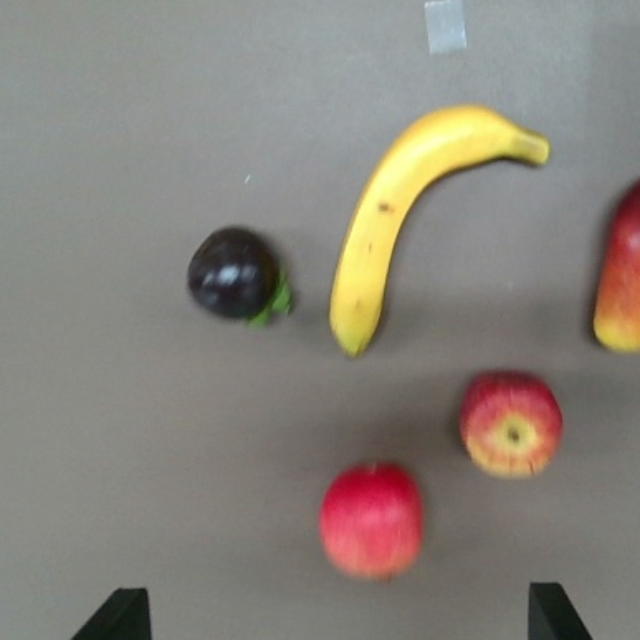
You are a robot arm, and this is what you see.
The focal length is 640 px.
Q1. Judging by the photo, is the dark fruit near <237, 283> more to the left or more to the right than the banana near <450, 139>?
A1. left

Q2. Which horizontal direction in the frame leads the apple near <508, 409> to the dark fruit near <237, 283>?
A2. left

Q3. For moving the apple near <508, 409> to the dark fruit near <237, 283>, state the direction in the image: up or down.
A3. up

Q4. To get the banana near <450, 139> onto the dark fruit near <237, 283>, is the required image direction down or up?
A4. down

